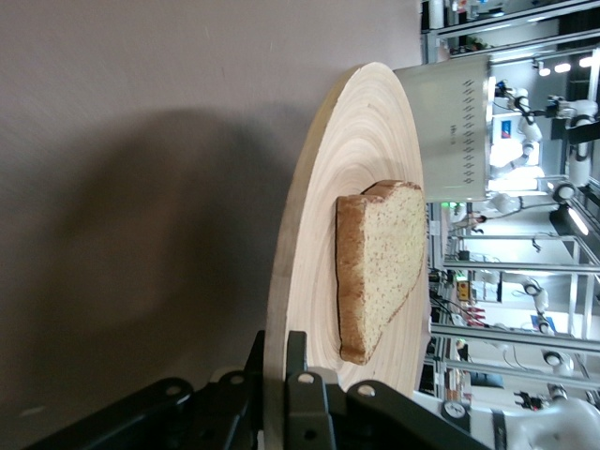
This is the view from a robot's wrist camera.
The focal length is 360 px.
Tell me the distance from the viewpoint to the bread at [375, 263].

Approx. 23.5 cm.

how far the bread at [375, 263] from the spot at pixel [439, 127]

Approx. 46.0 cm.

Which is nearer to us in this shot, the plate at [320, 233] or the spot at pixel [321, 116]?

The spot at pixel [321, 116].

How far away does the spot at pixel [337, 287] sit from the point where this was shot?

Approx. 23.0 cm.

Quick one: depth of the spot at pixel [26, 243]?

Approx. 13.2 cm.

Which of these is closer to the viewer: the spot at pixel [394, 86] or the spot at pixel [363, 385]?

The spot at pixel [363, 385].

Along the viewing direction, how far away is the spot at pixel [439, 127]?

Approx. 61.0 cm.

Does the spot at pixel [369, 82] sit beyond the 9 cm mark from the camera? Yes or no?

Yes.

